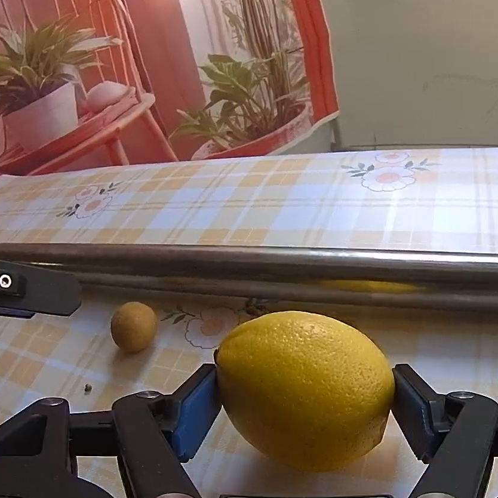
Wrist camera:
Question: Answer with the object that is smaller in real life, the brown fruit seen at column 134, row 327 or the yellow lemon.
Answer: The brown fruit

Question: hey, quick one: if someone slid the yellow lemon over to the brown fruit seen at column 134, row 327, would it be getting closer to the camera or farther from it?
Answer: Farther

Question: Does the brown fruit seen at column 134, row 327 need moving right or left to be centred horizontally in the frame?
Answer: Right

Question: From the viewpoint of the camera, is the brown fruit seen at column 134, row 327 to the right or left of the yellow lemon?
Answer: Left

